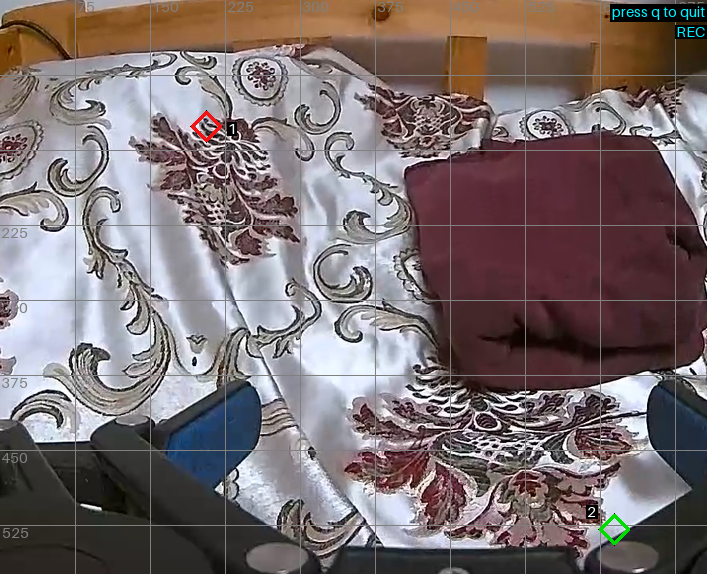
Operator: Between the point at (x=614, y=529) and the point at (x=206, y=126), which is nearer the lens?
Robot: Comparing the point at (x=206, y=126) and the point at (x=614, y=529), the smaller distance from the camera belongs to the point at (x=614, y=529).
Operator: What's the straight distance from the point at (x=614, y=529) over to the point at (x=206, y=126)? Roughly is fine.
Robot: distance from the point at (x=614, y=529) to the point at (x=206, y=126) is roughly 47 cm
